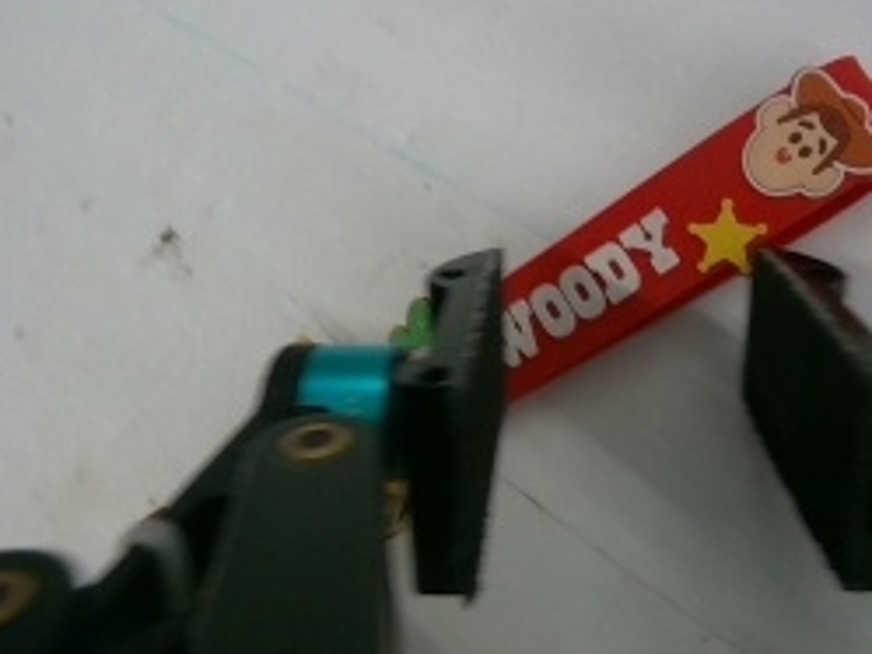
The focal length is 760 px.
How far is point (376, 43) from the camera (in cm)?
14.5
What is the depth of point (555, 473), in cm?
11.6
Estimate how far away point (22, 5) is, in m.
0.19
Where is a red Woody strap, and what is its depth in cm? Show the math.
Position in the image: (814, 148)
Edges: (651, 179), (720, 277)
Span in pixels = √((720 − 651)² + (277 − 179)²) = 120 px
Actual span ≈ 1.8 cm
Depth = focal length × actual span ÷ span in pixels = 760 × 1.8 ÷ 120 = 11.4 cm
